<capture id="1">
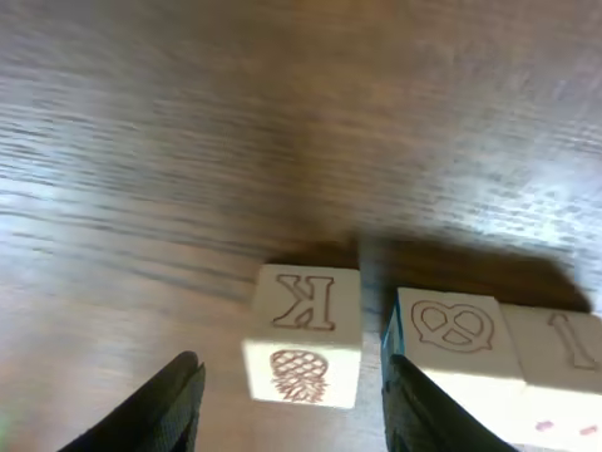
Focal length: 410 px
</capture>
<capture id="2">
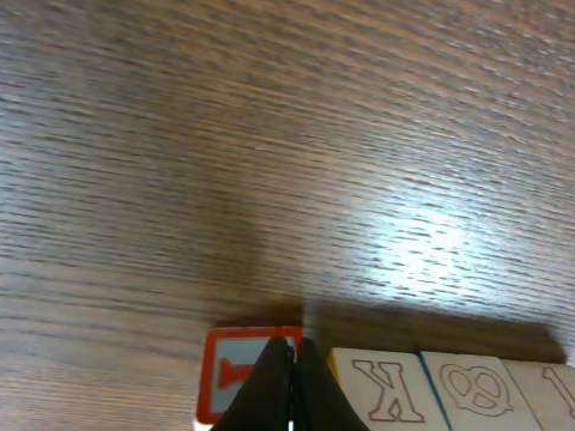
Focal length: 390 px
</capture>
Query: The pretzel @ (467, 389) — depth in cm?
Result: 11.8 cm
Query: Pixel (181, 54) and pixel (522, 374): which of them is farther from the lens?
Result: pixel (522, 374)
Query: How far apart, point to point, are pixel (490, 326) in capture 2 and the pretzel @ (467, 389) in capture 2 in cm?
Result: 2.2 cm
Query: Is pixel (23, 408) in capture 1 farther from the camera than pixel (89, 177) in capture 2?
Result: yes
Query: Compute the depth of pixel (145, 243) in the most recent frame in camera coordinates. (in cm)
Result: 9.8 cm
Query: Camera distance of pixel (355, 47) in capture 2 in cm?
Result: 7.6 cm
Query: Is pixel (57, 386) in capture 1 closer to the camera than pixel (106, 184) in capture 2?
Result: no
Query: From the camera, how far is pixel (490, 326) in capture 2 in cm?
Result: 12.6 cm
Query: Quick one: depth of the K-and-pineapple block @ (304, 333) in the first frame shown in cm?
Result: 10.7 cm
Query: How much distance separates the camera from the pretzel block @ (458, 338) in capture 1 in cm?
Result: 11.2 cm
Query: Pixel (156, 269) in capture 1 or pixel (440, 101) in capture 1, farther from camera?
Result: pixel (156, 269) in capture 1
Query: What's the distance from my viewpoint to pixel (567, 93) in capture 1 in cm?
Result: 8.9 cm
